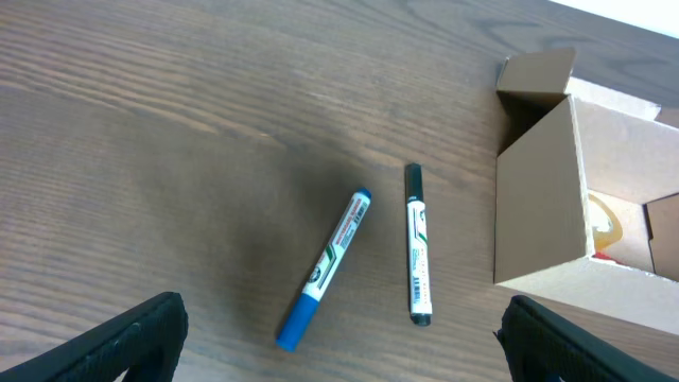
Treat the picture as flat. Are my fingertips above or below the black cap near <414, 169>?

Below

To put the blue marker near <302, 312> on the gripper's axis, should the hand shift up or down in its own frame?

Down

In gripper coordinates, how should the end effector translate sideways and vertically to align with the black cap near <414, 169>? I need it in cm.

Right 6.7cm and down 5.0cm

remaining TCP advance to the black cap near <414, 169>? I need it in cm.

22.5cm

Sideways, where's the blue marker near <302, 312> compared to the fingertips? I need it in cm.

Left 2.7cm

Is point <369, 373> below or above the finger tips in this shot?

Below

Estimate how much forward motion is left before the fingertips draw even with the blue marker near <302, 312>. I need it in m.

0.112m

